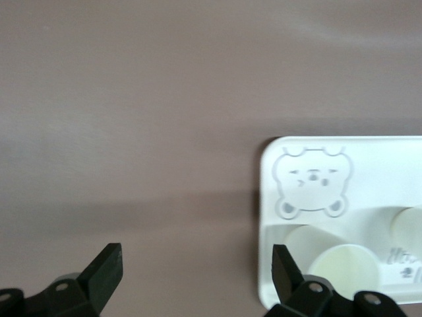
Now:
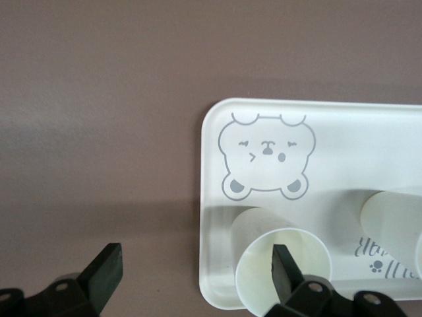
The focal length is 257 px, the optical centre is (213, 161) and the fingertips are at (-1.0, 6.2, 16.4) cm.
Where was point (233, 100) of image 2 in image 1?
[286, 138]
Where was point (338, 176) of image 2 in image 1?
[372, 195]
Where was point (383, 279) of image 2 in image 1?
[412, 283]
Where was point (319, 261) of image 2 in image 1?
[367, 269]
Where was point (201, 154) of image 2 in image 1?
[260, 182]
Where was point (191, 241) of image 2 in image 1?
[250, 255]
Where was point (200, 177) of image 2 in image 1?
[258, 201]
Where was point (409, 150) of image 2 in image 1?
out of view
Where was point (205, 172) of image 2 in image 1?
[263, 197]
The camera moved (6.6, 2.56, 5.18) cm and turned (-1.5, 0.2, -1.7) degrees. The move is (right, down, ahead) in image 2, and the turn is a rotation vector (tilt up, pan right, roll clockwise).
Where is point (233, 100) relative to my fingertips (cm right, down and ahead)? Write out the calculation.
Same point in image 1: (286, 138)
Lens distortion: small
Corrected for the turn = (286, 138) rotated by (1.5, -0.2, 1.7) degrees = (286, 133)
Disparity in x = 286 - 233 = 53 px
Pixels from centre = 286 - 213 = 73 px
Depth = (focal length * move right - pixels from centre * move ahead) / disparity = (257 * 6.6 - 73 * 5.18) / 53 = (1696.2 - 378.14) / 53 = 1318.06 / 53 = 24.9 cm
Right of the camera = (x - centre x) * depth / focal length = (233 - 213) * 24.9 / 257 = 1.9 cm
Down from the camera = (y - centre y) * depth / focal length = (100 - 161) * 24.9 / 257 = -5.9 cm
Offset = (right, down, depth) - fingertips = (1.9, -5.9, 24.9) - (-1.0, 6.2, 16.4) = (2.9, -12.1, 8.5) cm
Between the fingers? no
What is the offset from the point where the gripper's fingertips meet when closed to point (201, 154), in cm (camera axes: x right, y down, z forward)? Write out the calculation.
Same point in image 1: (260, 182)
Lens distortion: small
Corrected for the turn = (260, 182) rotated by (1.5, -0.2, 1.7) degrees = (258, 177)
Disparity in x = 258 - 201 = 57 px
Pixels from centre = 258 - 213 = 45 px
Depth = (focal length * move right - pixels from centre * move ahead) / disparity = (257 * 6.6 - 45 * 5.18) / 57 = (1696.2 - 233.1) / 57 = 1463.1 / 57 = 25.7 cm
Right of the camera = (x - centre x) * depth / focal length = (201 - 213) * 25.7 / 257 = -1.2 cm
Down from the camera = (y - centre y) * depth / focal length = (154 - 161) * 25.7 / 257 = -0.7 cm
Offset = (right, down, depth) - fingertips = (-1.2, -0.7, 25.7) - (-1.0, 6.2, 16.4) = (-0.2, -6.9, 9.3) cm
Between the fingers? no
